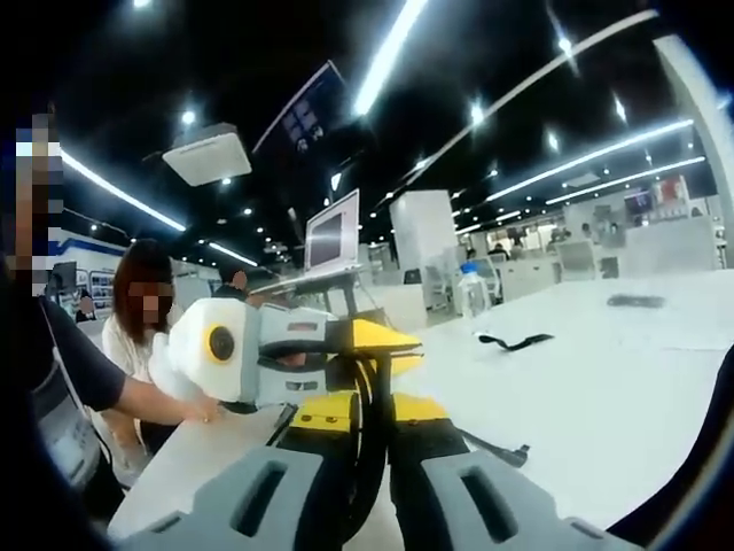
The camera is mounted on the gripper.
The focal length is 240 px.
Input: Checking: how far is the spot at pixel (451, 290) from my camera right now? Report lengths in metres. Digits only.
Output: 4.07
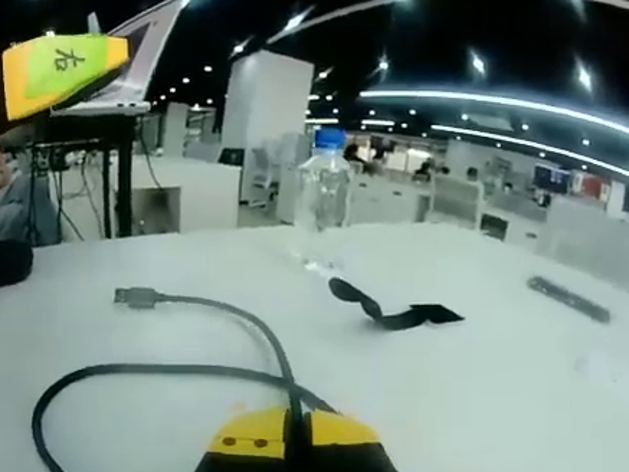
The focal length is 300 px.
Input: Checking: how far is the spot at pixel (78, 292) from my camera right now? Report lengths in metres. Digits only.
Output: 0.19
